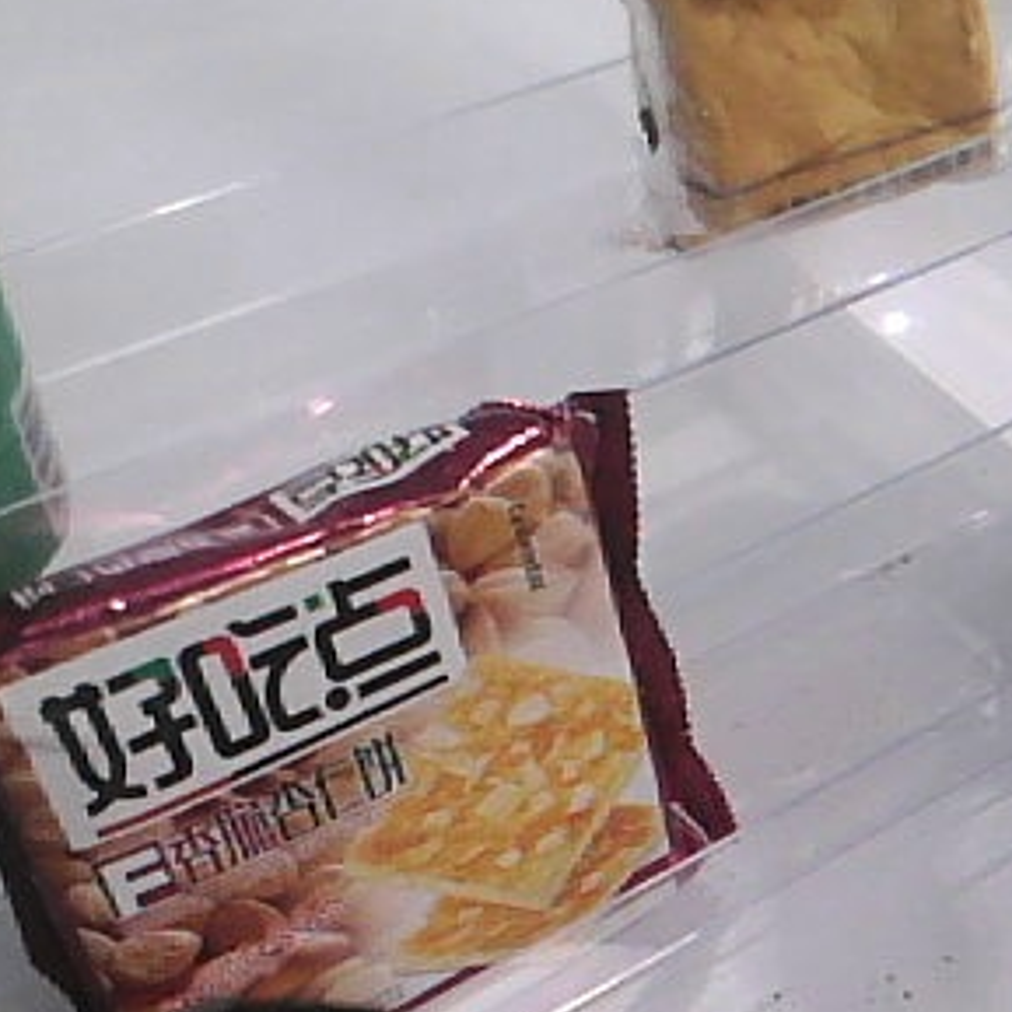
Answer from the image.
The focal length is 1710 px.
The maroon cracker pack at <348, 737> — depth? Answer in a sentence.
The maroon cracker pack at <348, 737> has a depth from the camera of 32.9 centimetres.
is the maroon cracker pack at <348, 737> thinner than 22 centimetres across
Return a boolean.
True
